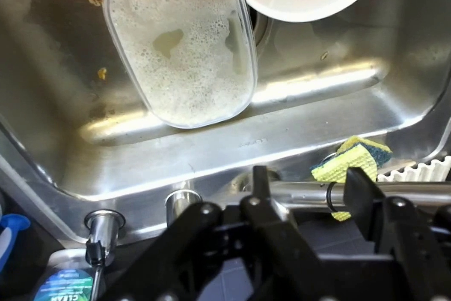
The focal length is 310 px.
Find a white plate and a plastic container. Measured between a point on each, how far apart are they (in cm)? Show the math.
White plate: at (302, 14), depth ≈ 38.2 cm
Plastic container: at (185, 39), depth ≈ 36.0 cm
Offset across the image ≈ 14.4 cm
Depth offset = 38.2 − 36.0 = 2.2 cm
Distance = √(offset across the image² + depth offset²) = √(14.4² + 2.2²) = 14.6 cm
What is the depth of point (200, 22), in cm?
35.2
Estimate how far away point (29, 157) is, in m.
0.328
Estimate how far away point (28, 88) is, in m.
0.348
